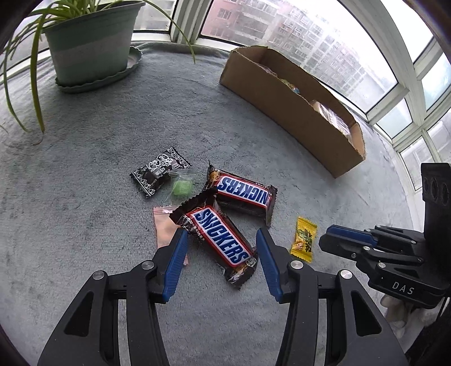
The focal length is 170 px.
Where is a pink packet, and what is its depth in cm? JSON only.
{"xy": [165, 230], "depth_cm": 12.6}
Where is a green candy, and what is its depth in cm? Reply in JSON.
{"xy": [183, 187], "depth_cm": 13.7}
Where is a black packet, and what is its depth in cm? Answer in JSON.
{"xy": [159, 170], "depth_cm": 13.7}
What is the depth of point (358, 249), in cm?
10.8
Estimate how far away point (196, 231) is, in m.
0.121
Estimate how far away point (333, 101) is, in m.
0.282
